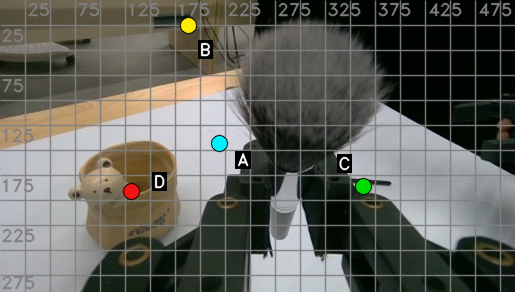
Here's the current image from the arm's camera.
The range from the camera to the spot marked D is 21.1 centimetres.
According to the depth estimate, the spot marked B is 150.3 centimetres from the camera.
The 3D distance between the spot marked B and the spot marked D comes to 151.3 centimetres.
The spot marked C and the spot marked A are 21.8 centimetres apart.
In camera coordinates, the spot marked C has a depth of 37.4 centimetres.
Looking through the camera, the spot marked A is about 39.1 centimetres away.
